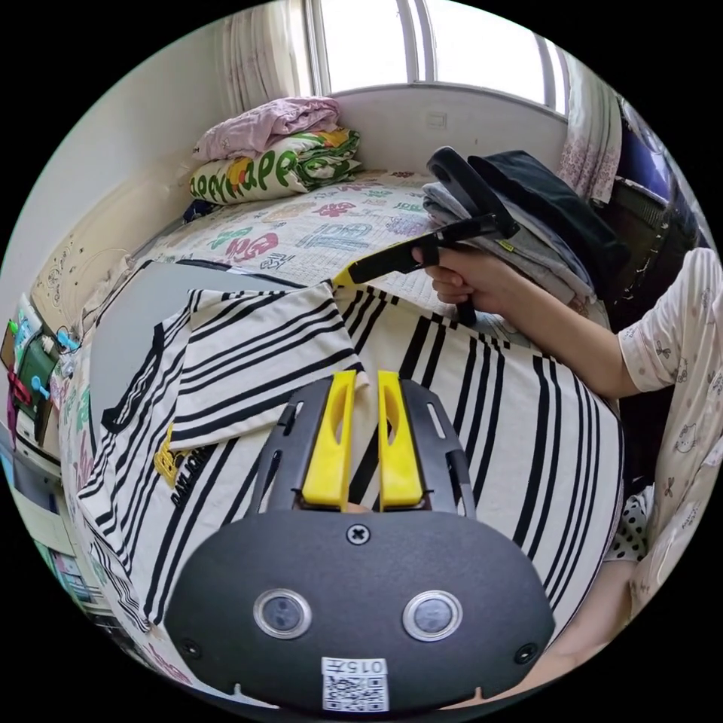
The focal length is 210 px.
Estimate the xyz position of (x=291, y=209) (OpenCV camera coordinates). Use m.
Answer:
(-0.307, -0.654, 0.695)

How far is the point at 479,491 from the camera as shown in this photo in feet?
0.550

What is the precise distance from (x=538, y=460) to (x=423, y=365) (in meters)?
0.178

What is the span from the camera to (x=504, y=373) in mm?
234

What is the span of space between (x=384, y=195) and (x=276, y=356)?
87.3 cm

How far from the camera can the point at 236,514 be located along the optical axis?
16.4 cm

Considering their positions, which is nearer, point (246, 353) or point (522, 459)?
point (522, 459)

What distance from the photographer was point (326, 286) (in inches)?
11.99

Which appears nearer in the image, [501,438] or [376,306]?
[501,438]

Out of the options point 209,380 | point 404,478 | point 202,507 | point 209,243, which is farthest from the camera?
point 209,243

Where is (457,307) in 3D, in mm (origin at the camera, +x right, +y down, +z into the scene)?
(129, -85, 273)

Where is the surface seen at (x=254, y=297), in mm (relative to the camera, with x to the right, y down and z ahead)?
(-189, -121, 318)

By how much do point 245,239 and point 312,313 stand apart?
52.9 cm

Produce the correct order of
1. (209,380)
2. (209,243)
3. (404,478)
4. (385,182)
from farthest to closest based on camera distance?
(385,182)
(209,243)
(209,380)
(404,478)

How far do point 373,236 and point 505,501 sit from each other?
0.565 meters

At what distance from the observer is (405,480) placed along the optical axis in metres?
0.066

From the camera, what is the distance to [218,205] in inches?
41.84

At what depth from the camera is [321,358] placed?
0.835ft

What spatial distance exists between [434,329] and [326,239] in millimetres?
384

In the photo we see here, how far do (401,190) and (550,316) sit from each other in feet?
3.101

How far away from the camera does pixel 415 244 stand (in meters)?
0.199

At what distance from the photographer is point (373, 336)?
270mm

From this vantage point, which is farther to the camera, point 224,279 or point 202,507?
point 224,279
